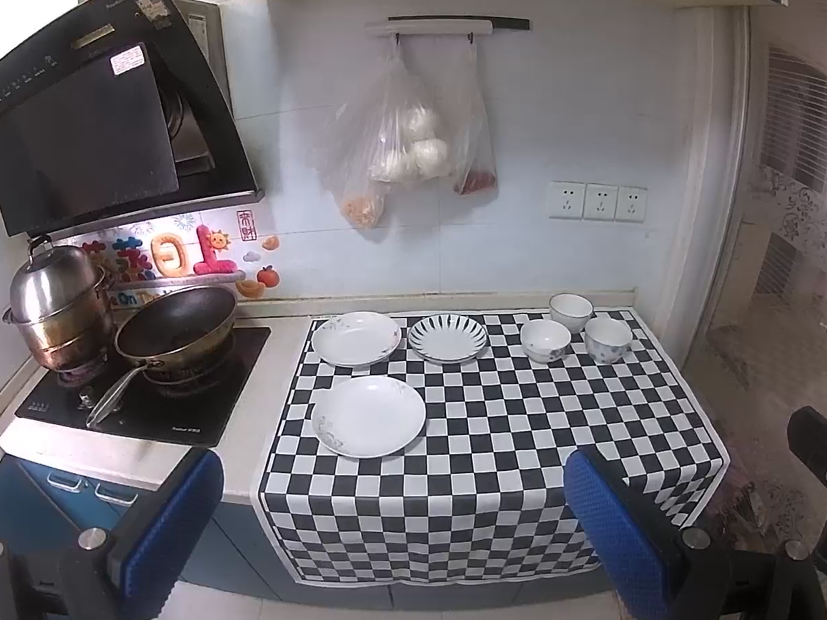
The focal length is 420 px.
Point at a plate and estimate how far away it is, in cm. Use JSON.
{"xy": [371, 415], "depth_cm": 85.5}
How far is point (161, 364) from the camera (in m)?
0.800
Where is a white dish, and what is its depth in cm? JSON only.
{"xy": [447, 338], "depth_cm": 104.6}
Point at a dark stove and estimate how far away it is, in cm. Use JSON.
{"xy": [190, 418], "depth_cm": 85.3}
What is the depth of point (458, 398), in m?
0.886
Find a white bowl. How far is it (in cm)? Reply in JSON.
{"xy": [545, 341], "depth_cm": 97.7}
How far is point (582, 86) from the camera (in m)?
0.798
